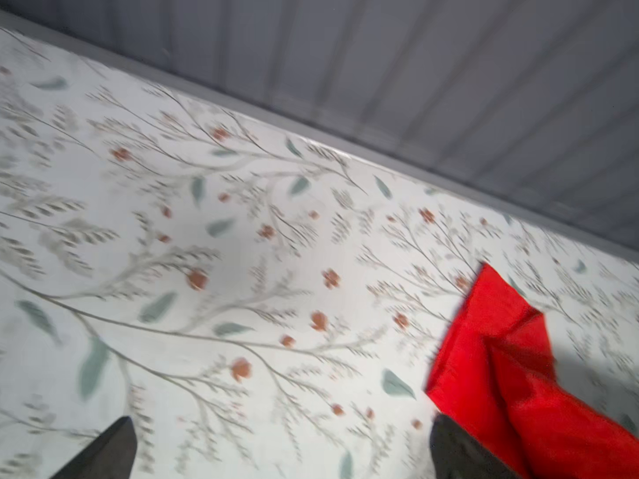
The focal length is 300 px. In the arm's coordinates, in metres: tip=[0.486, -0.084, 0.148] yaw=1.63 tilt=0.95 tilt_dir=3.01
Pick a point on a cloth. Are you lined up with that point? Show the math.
Cloth: pixel (592, 467)
Going straight down, the gripper lands at: (233, 427)
Gap right in the picture ≈ 0.233 m
Gap up in the picture ≈ -0.025 m
Picture right, in the arm's axes = (cos(yaw), sin(yaw)) = (cos(1.63), sin(1.63)) = (-0.059, 0.998)
Picture up, in the arm's axes = (-sin(yaw), cos(yaw)) = (-0.998, -0.059)
Move = gap right × picture right + gap up × picture up = 0.233 × (-0.059, 0.998) + (-0.025) × (-0.998, -0.059) = (0.011, 0.234) m
Target = tip + move = (0.486, -0.084) + (0.011, 0.234) = (0.497, 0.150) m
Distance to move = √(0.011² + 0.234²) = 0.234 m
Lined up (within 0.02 m)? 0.234 ≥ 0.02, so no
